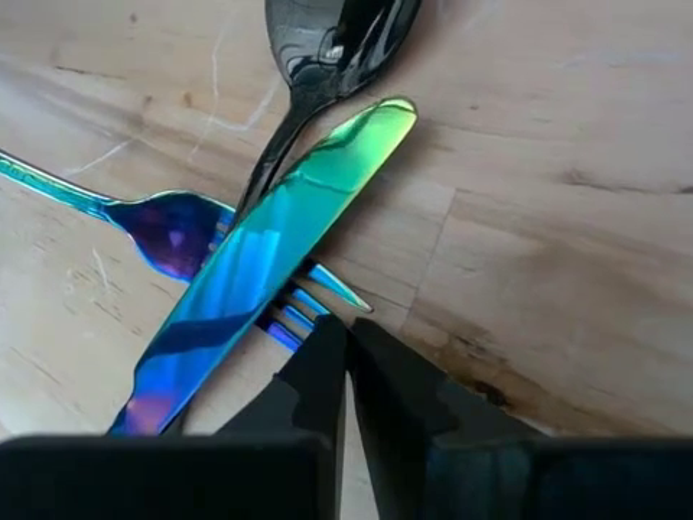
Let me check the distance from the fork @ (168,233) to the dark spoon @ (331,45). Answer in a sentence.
The 3D distance between the fork @ (168,233) and the dark spoon @ (331,45) comes to 2.7 in.
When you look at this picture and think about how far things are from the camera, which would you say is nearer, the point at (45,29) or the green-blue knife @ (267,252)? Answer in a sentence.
The point at (45,29) and the green-blue knife @ (267,252) differ in depth, and the closer of them is the green-blue knife @ (267,252).
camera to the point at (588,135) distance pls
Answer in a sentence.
The distance from the camera to the point at (588,135) is 3.7 in.
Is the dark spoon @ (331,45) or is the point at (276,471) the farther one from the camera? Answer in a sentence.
As for the dark spoon @ (331,45) and the point at (276,471), the farther away is the dark spoon @ (331,45).
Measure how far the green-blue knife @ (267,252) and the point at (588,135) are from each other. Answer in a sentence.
Measured in 3D, the distance from the green-blue knife @ (267,252) to the point at (588,135) is 2.8 in.
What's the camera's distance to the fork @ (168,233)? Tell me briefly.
The camera is separated from the fork @ (168,233) by 5.3 in.
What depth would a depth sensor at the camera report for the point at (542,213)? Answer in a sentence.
The point at (542,213) lies at roughly 3.8 in from the camera.
